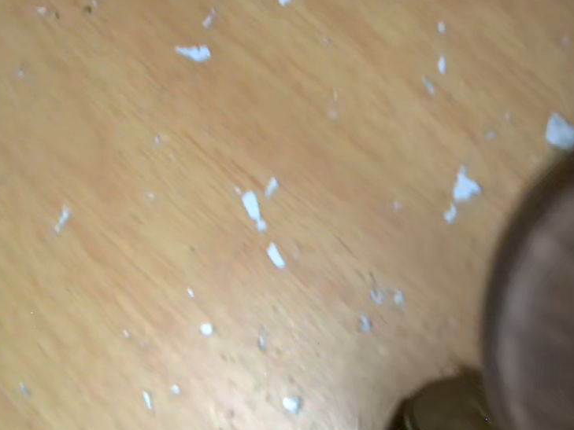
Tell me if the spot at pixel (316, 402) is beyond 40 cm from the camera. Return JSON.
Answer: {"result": false}
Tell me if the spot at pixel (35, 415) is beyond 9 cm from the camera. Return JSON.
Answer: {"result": true}
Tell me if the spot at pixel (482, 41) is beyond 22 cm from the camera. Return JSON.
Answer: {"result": false}
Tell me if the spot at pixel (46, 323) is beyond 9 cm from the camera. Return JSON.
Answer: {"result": true}
